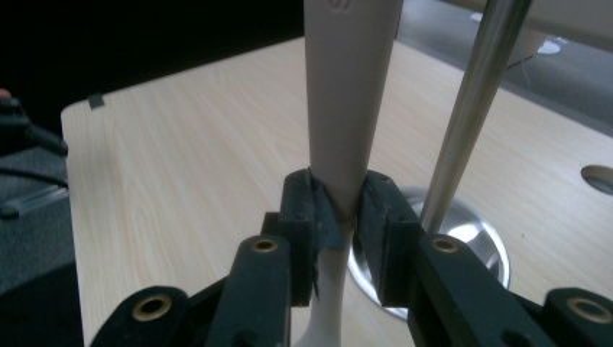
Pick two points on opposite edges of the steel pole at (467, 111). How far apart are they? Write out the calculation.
Actual span: about 1.8 cm
Edge pixels: (454, 106), (485, 118)
Span in the image = sqrt((485 - 454)^2 + (118 - 106)^2) = 33 px
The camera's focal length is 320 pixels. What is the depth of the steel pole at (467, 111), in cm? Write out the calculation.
Distance from the camera = focal length * actual span / span in the image = 320 * 1.8 / 33 = 17.5 cm
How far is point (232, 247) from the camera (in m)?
0.300
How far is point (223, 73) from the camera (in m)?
0.539
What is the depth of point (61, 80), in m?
0.626
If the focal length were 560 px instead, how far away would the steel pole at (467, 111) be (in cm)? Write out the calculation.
Distance from the camera = focal length * actual span / span in the image = 560 * 1.8 / 33 = 30.5 cm
